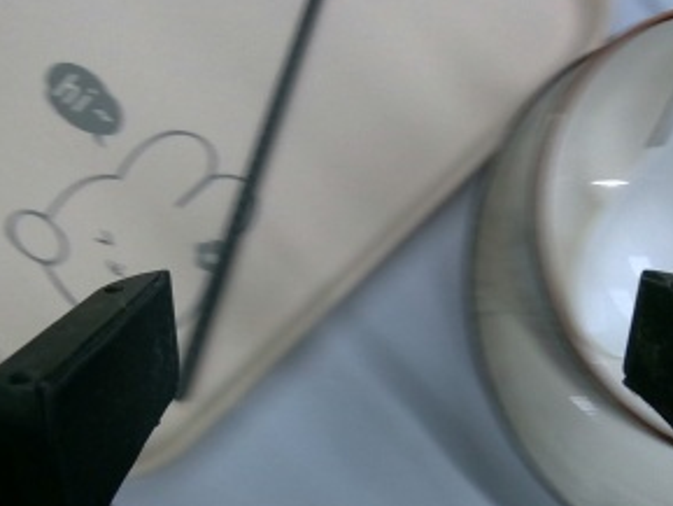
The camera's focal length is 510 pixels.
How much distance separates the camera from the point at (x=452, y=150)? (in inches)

Looks like 7.5 inches.

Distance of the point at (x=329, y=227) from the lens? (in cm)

Estimated at 18.4 centimeters.

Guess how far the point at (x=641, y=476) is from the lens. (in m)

The depth is 0.170 meters.

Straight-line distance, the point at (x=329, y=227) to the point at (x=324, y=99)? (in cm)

About 4.8 centimeters apart.

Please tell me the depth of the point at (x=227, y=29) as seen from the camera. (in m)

Roughly 0.190 meters.

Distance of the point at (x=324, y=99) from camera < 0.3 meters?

Yes.

